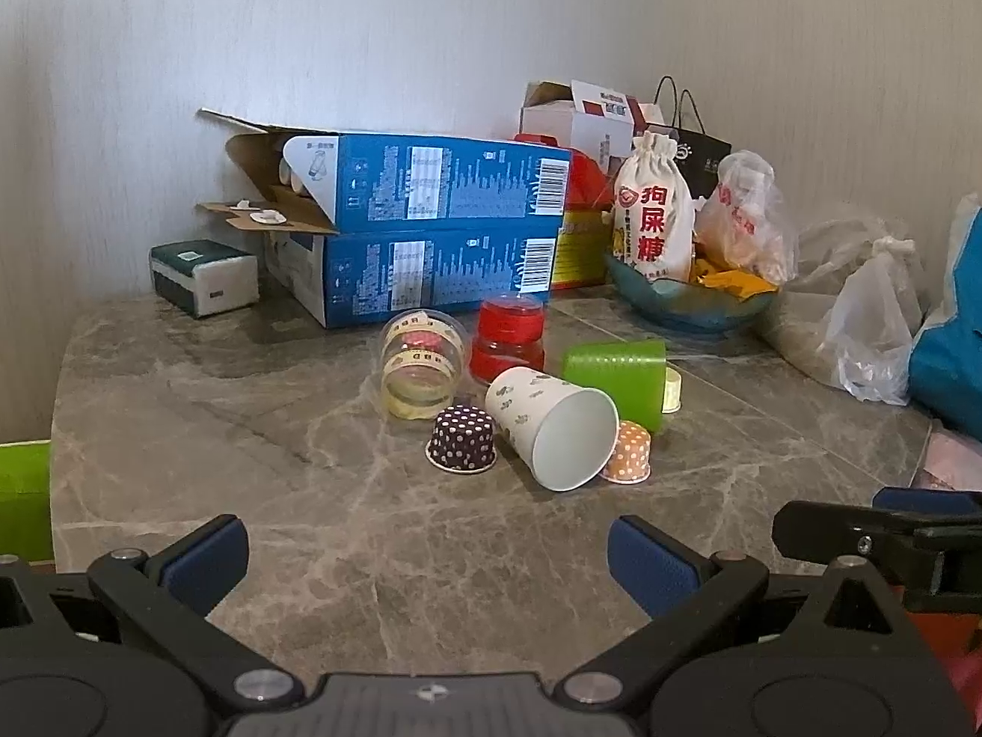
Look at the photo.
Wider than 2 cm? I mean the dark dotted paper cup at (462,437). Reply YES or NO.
YES
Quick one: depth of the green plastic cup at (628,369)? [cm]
about 40 cm
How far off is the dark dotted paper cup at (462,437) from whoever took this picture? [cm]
about 37 cm
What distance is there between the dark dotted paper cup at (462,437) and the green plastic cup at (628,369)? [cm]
about 14 cm
